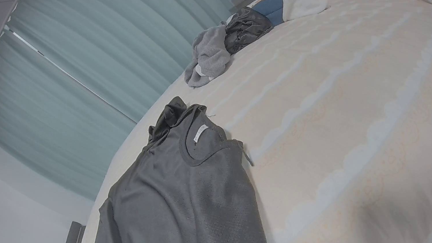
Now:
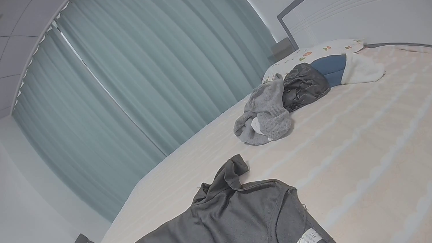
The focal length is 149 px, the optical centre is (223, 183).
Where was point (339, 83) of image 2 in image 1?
[282, 21]
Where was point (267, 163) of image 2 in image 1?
[203, 96]
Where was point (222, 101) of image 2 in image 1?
[185, 59]
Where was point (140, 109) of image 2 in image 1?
[103, 82]
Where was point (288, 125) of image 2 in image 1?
[224, 62]
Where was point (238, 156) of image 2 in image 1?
[178, 98]
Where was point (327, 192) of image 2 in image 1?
[238, 101]
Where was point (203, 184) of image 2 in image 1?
[152, 126]
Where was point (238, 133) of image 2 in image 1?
[188, 80]
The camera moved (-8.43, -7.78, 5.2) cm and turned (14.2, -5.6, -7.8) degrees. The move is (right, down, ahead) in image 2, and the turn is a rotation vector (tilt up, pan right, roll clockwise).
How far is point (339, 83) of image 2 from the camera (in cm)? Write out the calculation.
Same point in image 1: (282, 21)
Lens distortion: too large to triangulate
Estimated depth ≈ 33.9 cm
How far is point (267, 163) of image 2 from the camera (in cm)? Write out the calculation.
Same point in image 1: (203, 96)
Lens distortion: too large to triangulate
Estimated depth ≈ 30.9 cm
